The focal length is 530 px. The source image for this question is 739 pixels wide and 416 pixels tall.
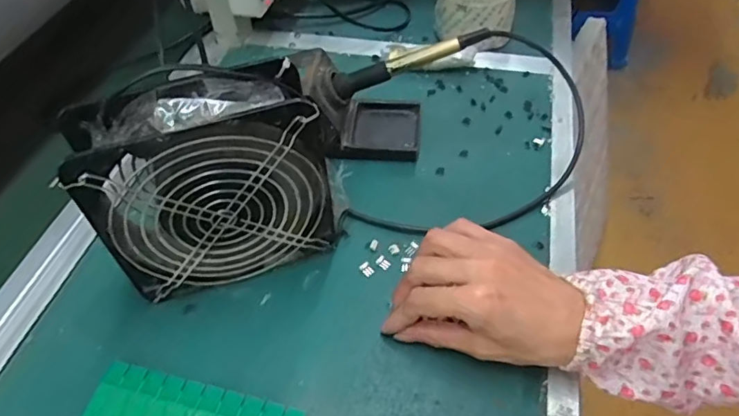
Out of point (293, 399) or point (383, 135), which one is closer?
point (293, 399)

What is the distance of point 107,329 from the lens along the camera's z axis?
0.393 meters

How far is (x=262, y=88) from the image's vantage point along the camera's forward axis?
34.6 centimetres

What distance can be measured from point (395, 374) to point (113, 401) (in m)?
0.181

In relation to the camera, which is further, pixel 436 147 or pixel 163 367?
pixel 436 147

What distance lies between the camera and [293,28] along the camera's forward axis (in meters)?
0.642

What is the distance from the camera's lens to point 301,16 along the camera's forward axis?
64.1cm

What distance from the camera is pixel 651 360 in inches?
12.78

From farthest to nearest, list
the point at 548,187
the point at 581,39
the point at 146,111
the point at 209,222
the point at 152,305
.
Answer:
the point at 581,39
the point at 548,187
the point at 152,305
the point at 209,222
the point at 146,111

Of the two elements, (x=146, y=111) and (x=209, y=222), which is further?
(x=209, y=222)

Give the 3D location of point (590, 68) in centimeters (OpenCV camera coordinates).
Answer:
(41.3, -26.0, 98.4)

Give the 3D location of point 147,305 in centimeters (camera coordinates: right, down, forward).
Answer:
(-16.7, 7.3, 40.1)

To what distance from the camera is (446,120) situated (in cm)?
51.5

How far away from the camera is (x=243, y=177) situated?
338 mm

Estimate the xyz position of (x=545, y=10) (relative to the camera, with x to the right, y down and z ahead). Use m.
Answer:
(0.212, -0.238, 0.635)

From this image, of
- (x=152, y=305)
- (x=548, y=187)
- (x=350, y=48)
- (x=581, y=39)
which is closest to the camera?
(x=152, y=305)

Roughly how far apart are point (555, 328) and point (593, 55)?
0.826m

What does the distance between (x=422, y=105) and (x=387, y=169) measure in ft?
0.288

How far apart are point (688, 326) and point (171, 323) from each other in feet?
1.154

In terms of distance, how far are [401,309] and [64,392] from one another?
239 mm

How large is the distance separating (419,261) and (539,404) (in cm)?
11.9

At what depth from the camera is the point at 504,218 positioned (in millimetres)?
450

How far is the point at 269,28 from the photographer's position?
0.641 m
